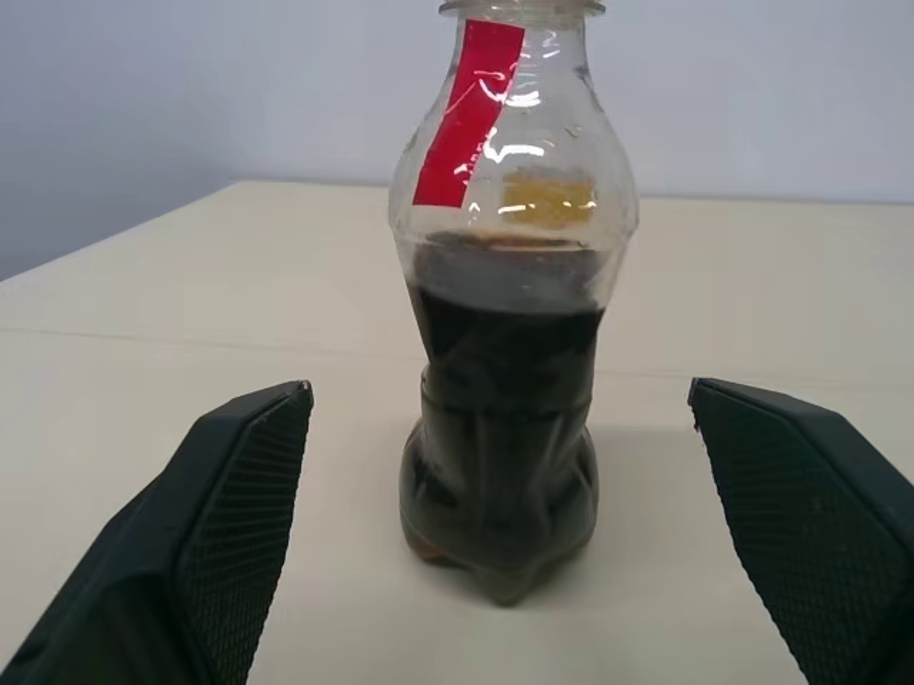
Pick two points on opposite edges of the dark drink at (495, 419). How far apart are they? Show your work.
True size ~ 4.2 cm
Endpoints: (422, 417), (584, 423)
Apparent size = sqrt((584 - 422)**2 + (423 - 417)**2) = 162 px
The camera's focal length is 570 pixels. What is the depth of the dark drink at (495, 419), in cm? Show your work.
Distance from the camera = focal length * true size / apparent size = 570 * 4.2 / 162 = 14.8 cm
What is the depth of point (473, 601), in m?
0.158
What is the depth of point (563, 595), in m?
0.158
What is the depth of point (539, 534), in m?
0.150
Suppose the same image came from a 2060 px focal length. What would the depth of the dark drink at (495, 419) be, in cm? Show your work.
Distance from the camera = focal length * true size / apparent size = 2060 * 4.2 / 162 = 53.4 cm
